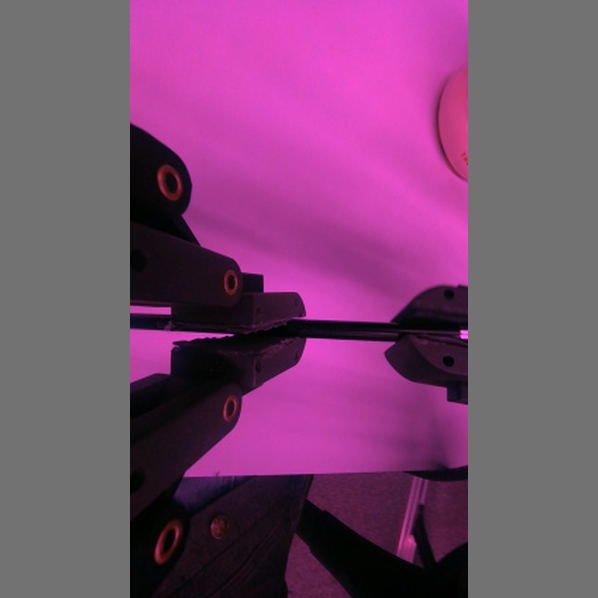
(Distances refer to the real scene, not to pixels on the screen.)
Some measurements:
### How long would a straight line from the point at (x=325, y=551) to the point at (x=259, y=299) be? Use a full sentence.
The point at (x=325, y=551) and the point at (x=259, y=299) sit about 18 in from each other.

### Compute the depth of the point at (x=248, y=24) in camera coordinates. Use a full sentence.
The camera's distance to the point at (x=248, y=24) comes out to 7 in.

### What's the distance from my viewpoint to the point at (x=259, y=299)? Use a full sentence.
Seen from the camera, the point at (x=259, y=299) lies at a depth of 3 in.

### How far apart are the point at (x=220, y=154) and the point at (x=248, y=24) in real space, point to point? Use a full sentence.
As the crow flies, the point at (x=220, y=154) to the point at (x=248, y=24) is 3 in.

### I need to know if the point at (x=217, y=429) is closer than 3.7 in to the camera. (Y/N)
Y

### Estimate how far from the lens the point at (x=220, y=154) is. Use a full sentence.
The range from the camera to the point at (x=220, y=154) is 7 in.

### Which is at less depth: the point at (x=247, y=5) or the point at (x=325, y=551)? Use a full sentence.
Looking at the point at (x=247, y=5) and the point at (x=325, y=551), the camera sits closer to the point at (x=247, y=5).

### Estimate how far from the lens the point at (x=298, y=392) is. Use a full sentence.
The point at (x=298, y=392) appears at a camera distance of 8 in.

